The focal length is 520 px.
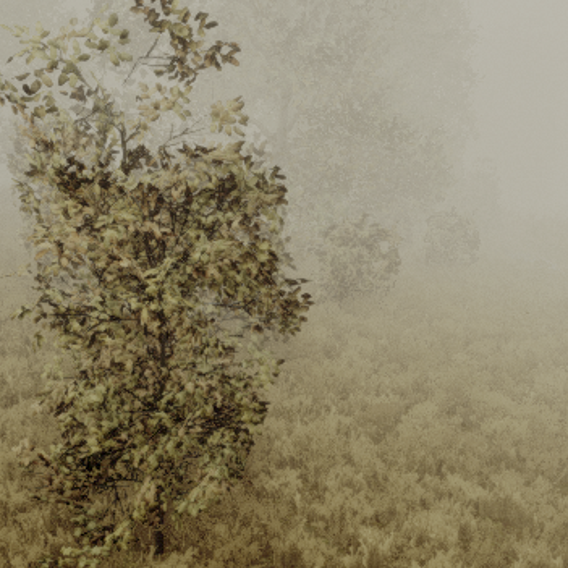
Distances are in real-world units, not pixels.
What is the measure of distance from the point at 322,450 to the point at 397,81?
15.5m

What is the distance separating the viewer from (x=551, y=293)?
1619 cm

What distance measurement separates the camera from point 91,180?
335 centimetres

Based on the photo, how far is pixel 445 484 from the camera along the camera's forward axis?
588 centimetres

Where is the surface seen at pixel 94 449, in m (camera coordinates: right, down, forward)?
(-1.32, 1.17, 3.60)

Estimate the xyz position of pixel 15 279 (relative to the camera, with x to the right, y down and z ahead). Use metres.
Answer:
(-6.59, -0.03, 13.25)

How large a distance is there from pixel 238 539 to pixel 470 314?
9654 mm

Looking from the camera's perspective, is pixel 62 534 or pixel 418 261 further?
pixel 418 261

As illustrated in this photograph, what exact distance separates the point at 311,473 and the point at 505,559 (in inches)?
88.7

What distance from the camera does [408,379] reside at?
27.8ft

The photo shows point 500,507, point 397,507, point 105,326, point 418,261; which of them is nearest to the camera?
point 105,326

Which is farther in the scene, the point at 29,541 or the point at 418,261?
the point at 418,261

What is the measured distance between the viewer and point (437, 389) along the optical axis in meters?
8.37

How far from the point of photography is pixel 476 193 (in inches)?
1219

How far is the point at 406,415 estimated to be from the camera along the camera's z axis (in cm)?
741

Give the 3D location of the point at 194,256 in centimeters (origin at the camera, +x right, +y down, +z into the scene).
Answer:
(-51, -14, 309)

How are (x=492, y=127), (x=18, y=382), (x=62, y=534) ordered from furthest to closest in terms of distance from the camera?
(x=492, y=127) > (x=18, y=382) > (x=62, y=534)

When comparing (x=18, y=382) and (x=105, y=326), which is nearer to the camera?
(x=105, y=326)

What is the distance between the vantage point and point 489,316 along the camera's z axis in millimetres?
12831

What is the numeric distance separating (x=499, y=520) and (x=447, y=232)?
14.5 m
